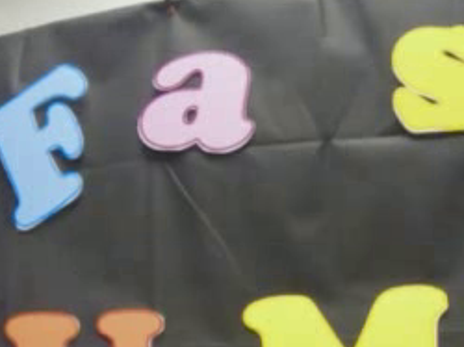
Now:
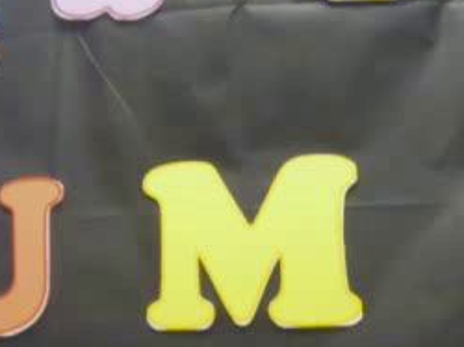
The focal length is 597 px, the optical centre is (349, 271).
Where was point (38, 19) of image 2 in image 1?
[125, 148]
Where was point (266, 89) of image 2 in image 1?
[357, 223]
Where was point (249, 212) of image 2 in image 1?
[348, 342]
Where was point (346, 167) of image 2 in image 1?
[437, 297]
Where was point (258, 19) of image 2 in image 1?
[345, 152]
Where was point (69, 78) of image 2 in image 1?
[162, 210]
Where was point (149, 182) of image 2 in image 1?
[249, 315]
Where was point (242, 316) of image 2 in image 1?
out of view
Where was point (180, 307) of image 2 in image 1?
out of view
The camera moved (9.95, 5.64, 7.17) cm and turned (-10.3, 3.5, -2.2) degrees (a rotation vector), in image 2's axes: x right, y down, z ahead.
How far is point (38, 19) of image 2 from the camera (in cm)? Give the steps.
Match in image 1: (125, 148)
Lens distortion: too large to triangulate
Estimated depth: about 90.2 cm
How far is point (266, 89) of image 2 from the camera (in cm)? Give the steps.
Match in image 1: (357, 223)
Lens distortion: too large to triangulate
Estimated depth: about 95.3 cm
